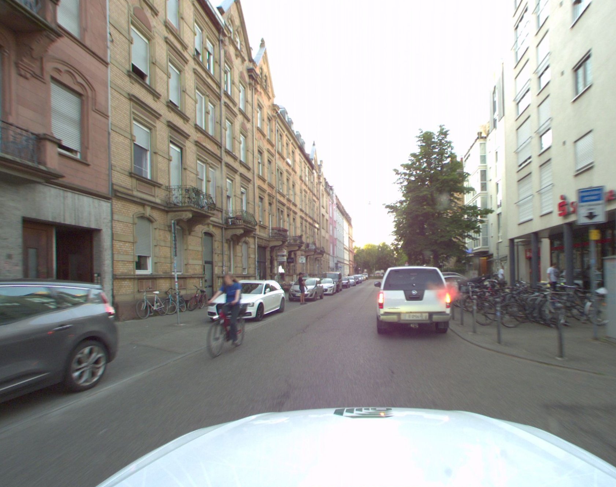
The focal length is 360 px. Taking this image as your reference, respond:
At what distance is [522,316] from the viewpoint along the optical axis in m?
8.50

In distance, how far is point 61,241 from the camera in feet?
42.2

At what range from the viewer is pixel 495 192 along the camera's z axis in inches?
1158

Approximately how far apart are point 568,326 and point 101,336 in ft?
32.0

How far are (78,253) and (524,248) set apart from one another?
26.7 m

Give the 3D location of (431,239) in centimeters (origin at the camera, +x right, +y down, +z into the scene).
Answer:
(947, -31, 2590)

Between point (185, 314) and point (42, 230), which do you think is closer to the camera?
point (42, 230)

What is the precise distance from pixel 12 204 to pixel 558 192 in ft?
58.1

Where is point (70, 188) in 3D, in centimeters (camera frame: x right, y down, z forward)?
(-666, -150, 1148)

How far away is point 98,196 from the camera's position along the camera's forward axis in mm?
12442

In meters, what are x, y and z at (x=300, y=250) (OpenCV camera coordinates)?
(-0.49, 0.91, 40.34)

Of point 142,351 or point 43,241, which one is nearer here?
point 142,351

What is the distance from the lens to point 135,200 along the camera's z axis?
14090mm

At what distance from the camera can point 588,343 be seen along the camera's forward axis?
19.8 ft

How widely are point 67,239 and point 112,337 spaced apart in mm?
8338

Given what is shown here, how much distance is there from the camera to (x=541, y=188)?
1505cm

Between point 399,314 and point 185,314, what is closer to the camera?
point 399,314

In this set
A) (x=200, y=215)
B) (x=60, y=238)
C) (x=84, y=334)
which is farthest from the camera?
(x=200, y=215)

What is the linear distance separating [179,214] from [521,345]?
13.8 meters

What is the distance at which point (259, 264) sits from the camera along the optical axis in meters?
27.5

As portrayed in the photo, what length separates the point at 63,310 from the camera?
540 cm

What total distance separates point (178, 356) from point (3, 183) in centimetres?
622

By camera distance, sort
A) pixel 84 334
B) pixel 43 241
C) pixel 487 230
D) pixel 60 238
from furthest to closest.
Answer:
pixel 487 230, pixel 60 238, pixel 43 241, pixel 84 334
